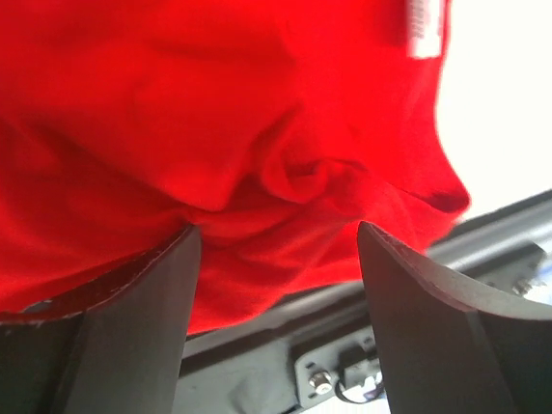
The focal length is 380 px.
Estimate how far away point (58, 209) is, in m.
0.121
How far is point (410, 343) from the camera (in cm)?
9.3
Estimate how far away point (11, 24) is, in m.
0.091
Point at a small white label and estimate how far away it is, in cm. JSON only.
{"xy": [426, 9], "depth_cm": 12.2}
